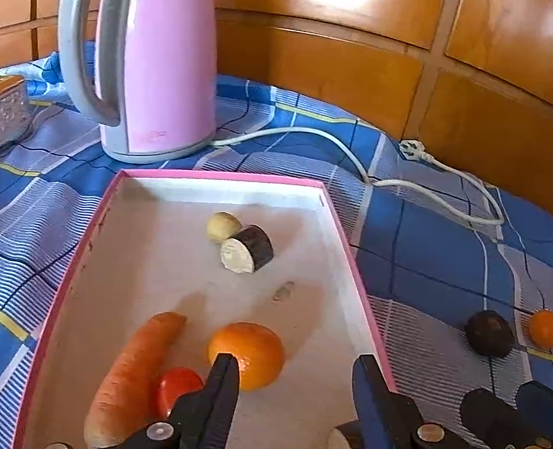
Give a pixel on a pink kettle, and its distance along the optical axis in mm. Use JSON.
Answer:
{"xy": [152, 49], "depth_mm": 308}

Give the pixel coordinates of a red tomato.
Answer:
(177,385)

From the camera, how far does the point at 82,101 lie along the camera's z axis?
0.944 ft

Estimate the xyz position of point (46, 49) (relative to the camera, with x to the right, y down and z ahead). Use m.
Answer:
(-0.485, -0.386, 0.579)

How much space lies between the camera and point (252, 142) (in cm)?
43.1

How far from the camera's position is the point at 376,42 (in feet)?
1.484

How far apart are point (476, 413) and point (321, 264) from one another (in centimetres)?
17.6

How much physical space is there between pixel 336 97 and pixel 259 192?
0.266m

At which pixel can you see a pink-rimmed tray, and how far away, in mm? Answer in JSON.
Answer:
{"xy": [354, 283], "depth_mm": 230}

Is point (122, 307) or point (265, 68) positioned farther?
point (265, 68)

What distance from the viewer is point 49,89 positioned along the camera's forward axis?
0.584 metres

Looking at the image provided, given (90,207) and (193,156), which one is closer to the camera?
(90,207)

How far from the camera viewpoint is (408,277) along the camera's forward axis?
0.950 ft

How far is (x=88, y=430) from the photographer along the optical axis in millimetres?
127

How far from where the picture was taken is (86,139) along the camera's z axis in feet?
1.376

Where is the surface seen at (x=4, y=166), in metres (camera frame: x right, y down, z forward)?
(-0.352, -0.087, 0.363)

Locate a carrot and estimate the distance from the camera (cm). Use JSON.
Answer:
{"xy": [135, 375], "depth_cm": 15.6}

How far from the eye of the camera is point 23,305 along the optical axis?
19.8 cm

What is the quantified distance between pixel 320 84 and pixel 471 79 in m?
0.223

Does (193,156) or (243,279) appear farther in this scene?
(193,156)

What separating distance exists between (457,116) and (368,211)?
26.1 centimetres
